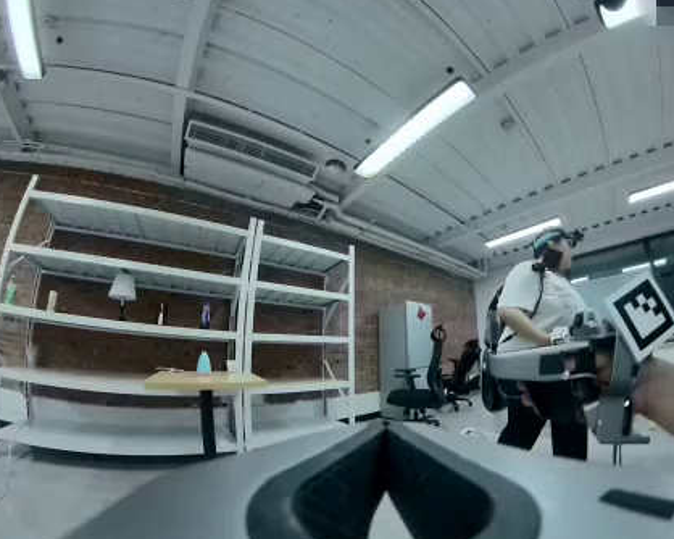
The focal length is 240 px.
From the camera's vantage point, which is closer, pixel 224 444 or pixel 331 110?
pixel 224 444

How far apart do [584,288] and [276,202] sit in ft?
17.197

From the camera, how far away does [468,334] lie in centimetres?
434.9

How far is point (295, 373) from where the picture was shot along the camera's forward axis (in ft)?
8.347

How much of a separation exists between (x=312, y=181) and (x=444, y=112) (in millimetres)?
1674

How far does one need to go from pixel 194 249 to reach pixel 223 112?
1.292 m

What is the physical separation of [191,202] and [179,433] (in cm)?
222.0

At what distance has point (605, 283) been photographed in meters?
2.728

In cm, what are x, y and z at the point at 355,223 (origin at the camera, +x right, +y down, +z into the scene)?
(22.2, -57.9, 306.5)

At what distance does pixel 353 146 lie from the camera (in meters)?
2.395

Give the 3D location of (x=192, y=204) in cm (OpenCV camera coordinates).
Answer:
(-155.3, -71.6, 252.8)

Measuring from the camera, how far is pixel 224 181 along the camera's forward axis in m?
2.475

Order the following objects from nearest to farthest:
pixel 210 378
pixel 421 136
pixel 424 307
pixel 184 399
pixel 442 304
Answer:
pixel 210 378
pixel 421 136
pixel 184 399
pixel 424 307
pixel 442 304

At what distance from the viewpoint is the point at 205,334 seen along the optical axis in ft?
5.494

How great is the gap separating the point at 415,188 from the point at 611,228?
12.549 ft

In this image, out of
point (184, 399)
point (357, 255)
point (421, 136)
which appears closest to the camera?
point (421, 136)

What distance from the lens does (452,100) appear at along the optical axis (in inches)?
55.73

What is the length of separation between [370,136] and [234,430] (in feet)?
9.685

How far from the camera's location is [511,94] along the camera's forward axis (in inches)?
60.29

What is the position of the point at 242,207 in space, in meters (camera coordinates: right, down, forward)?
(-1.086, -0.717, 2.806)

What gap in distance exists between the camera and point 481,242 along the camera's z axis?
13.178 feet

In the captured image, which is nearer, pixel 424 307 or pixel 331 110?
pixel 331 110

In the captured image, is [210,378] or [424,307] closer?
[210,378]
